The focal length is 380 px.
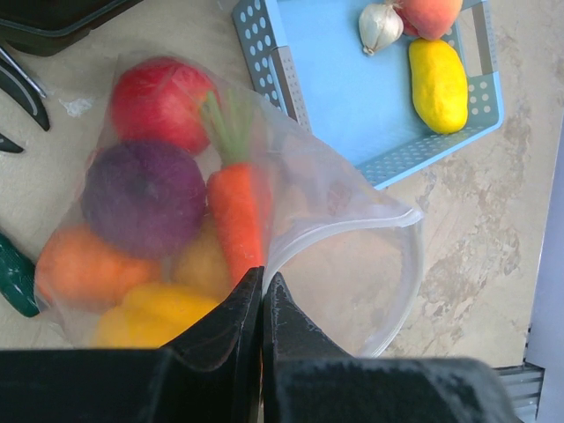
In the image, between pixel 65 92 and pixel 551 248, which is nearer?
pixel 65 92

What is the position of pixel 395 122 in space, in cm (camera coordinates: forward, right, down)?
(47.8, 14.3, -11.2)

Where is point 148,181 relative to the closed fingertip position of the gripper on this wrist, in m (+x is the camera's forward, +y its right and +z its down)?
(0.085, -0.076, -0.043)

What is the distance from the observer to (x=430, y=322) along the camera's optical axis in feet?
1.81

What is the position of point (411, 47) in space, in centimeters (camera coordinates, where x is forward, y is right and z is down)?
(46.6, 16.0, -20.3)

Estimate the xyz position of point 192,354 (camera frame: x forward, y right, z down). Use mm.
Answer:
(70, -17, 27)

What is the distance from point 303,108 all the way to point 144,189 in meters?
0.15

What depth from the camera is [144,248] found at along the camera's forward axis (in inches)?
9.29

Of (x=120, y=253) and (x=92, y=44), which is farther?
(x=92, y=44)

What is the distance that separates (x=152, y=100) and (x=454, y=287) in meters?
0.51

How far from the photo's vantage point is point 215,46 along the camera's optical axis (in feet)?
1.17

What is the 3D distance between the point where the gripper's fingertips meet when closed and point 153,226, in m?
0.11

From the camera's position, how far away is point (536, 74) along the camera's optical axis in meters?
0.65

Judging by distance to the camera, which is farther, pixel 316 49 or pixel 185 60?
pixel 316 49

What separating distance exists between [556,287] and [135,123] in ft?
2.67

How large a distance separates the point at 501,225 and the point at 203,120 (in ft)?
1.85

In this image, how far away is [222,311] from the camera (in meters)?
0.10

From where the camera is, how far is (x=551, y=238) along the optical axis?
74.9 centimetres

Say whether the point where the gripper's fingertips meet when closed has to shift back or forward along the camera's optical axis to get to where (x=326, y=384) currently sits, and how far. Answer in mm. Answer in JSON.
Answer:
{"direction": "back", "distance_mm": 117}

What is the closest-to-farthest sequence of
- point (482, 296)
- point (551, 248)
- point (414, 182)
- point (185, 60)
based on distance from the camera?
point (185, 60) < point (414, 182) < point (482, 296) < point (551, 248)

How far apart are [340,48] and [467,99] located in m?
0.17

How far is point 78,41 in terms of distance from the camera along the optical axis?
0.30 meters

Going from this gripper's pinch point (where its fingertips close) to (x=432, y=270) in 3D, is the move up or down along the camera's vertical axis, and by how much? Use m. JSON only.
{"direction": "down", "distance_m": 0.059}

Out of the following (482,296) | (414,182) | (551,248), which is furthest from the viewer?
(551,248)

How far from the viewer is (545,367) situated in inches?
28.37

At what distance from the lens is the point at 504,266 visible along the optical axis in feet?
2.11

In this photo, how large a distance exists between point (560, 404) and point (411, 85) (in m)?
0.66
